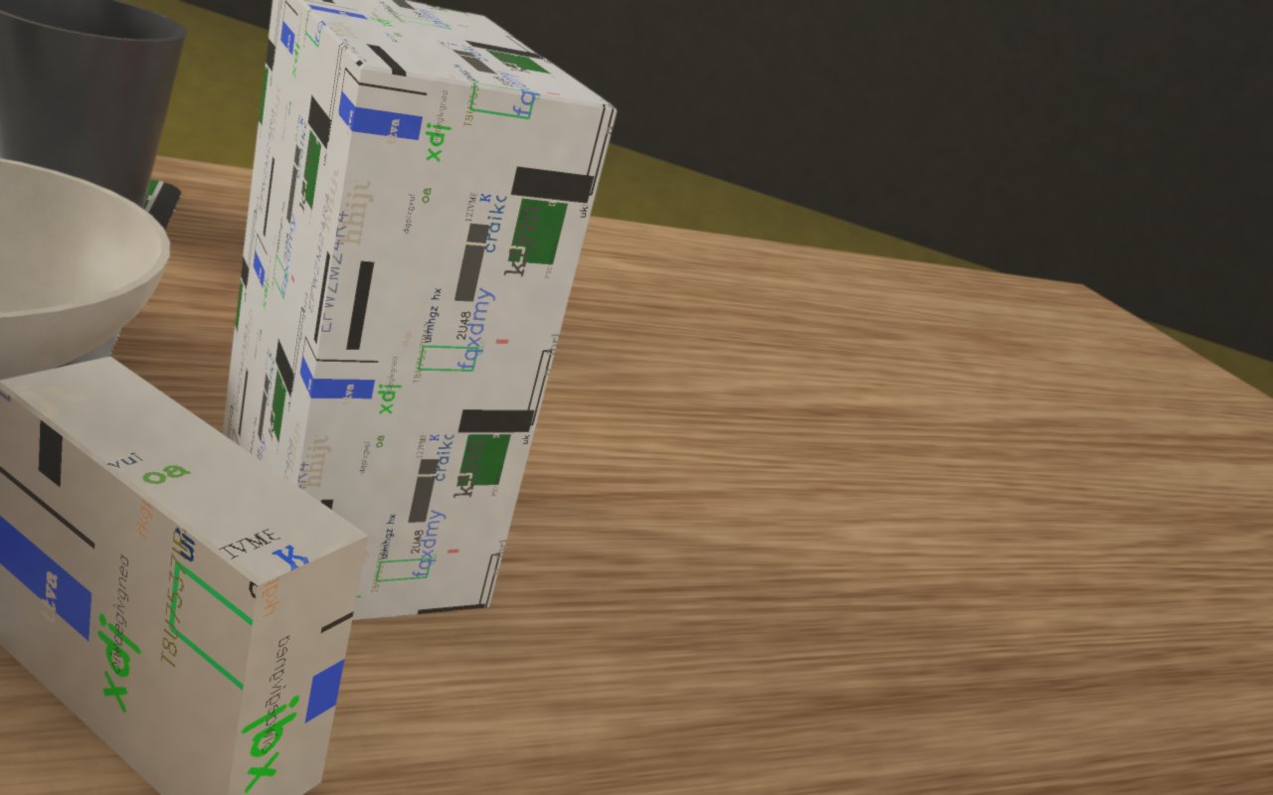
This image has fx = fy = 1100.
From this vantage point, how far off is pixel (805, 158)? Round it.

About 138 inches

From this vantage point, how far off is pixel (206, 385)? Round it.

About 16 inches

From this vantage point, how far off is the box at pixel (409, 279)? Round it.

About 10 inches

From this vantage point, how far off is the cup at pixel (87, 88)? Round it.

About 18 inches

From this vantage point, how far off is pixel (253, 692)? Round it.

About 9 inches

From this vantage point, how far off is pixel (308, 728)? Round it.

About 10 inches

